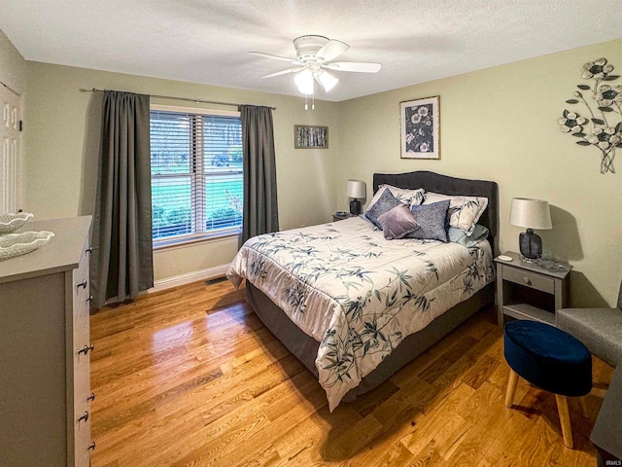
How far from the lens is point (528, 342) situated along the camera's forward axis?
1746 millimetres

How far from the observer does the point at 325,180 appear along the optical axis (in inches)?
191

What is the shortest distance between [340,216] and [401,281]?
2.53 metres

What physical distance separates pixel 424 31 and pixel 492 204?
1.80 meters

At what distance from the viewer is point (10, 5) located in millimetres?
1771

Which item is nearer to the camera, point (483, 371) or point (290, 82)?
point (483, 371)

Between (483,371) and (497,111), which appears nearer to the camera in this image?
(483,371)

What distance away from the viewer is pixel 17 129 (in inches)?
97.2

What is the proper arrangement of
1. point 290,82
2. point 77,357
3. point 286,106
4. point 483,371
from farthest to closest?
point 286,106
point 290,82
point 483,371
point 77,357

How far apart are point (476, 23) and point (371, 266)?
179cm

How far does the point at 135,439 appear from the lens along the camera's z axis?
1.70 metres

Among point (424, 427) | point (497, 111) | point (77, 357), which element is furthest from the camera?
point (497, 111)

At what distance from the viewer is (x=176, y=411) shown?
189 centimetres

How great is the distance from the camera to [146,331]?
9.07 ft

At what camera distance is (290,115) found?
4.33 metres

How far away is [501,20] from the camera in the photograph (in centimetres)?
202

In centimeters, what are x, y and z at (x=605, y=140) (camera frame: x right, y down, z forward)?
(233, -73, 242)

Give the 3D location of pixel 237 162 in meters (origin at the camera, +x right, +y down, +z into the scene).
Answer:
(-0.97, -0.93, 4.05)

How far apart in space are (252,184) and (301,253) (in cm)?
172

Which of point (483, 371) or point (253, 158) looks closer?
point (483, 371)

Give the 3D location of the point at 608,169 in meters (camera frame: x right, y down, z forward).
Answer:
(2.37, -0.51, 2.43)

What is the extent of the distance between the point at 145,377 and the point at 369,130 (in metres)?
3.86

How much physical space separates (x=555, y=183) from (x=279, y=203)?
3.12 meters
